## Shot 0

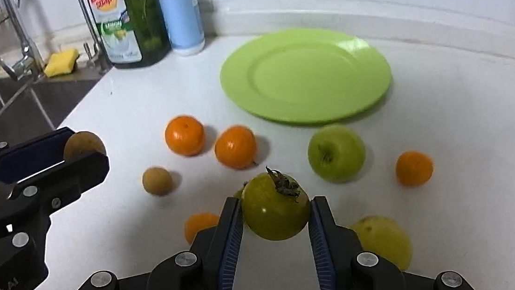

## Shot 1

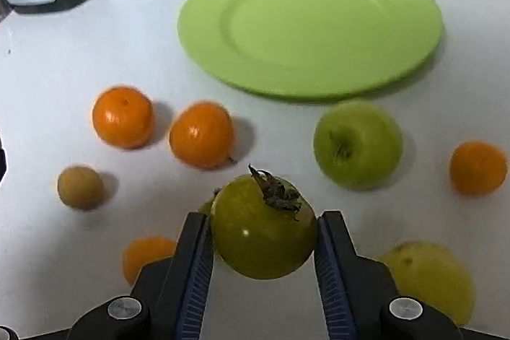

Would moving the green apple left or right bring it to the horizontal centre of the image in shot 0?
left

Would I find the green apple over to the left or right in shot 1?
right

